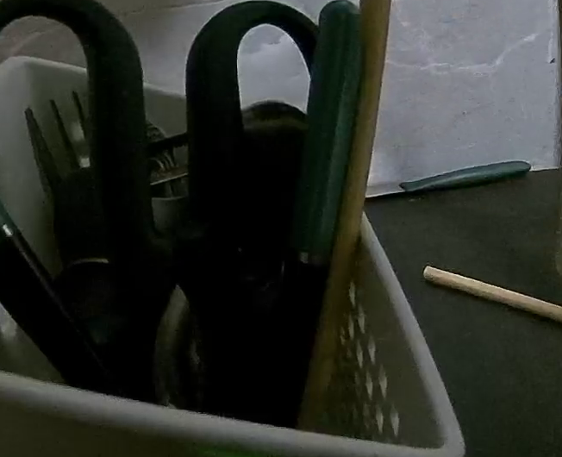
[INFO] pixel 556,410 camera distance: 26.2 cm
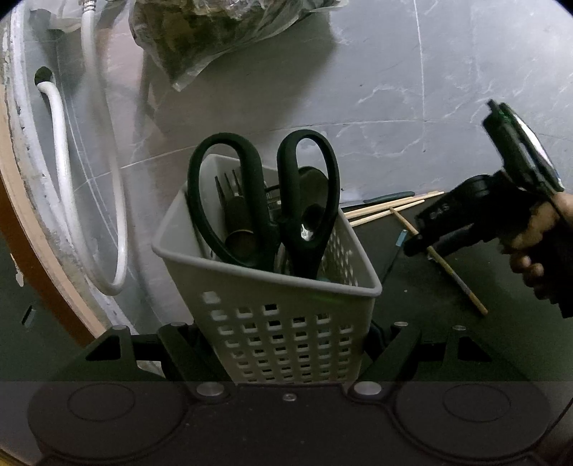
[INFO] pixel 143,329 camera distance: 52.8 cm
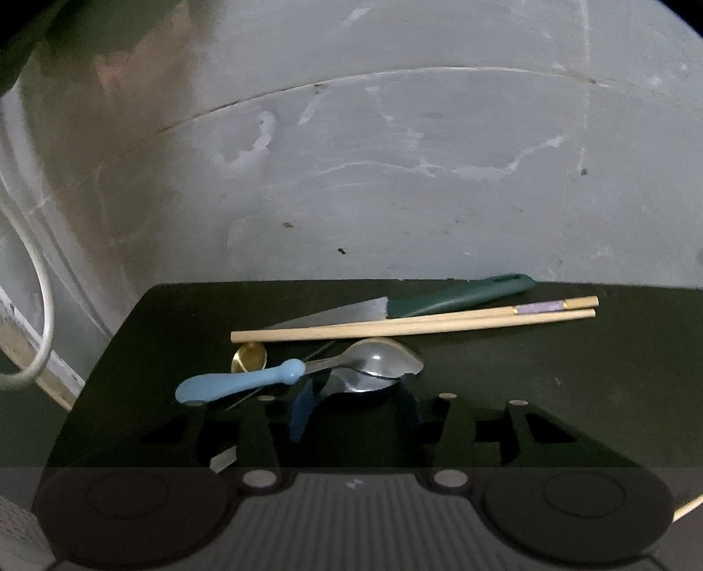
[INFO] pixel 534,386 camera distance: 15.4 cm
